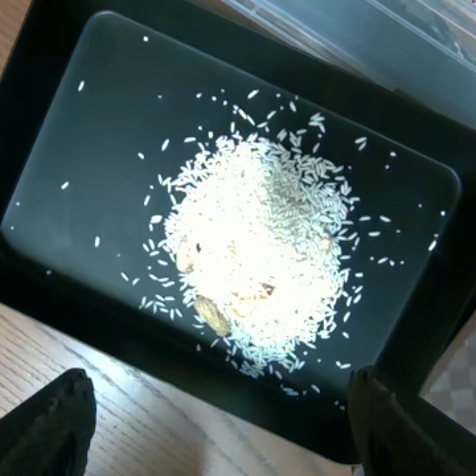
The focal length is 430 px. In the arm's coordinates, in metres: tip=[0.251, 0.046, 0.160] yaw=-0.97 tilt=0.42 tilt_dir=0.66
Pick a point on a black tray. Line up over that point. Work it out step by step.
Black tray: at (159, 53)
Where the gripper would land: (222, 284)
Error right in the picture ≈ -0.040 m
Error up in the picture ≈ 0.139 m
Picture right, in the arm's axes = (cos(yaw), sin(yaw)) = (cos(-0.97), sin(-0.97)) = (0.565, -0.825)
Picture up, in the arm's axes = (-sin(yaw), cos(yaw)) = (0.825, 0.565)
Move = error right × picture right + error up × picture up = -0.040 × (0.565, -0.825) + 0.139 × (0.825, 0.565) = (0.092, 0.112) m
Target = tip + move = (0.251, 0.046) + (0.092, 0.112) = (0.343, 0.158) m
Length of the move = √(0.092² + 0.112²) = 0.145 m
Already lined up (within 0.02 m)? 0.145 ≥ 0.02, so no
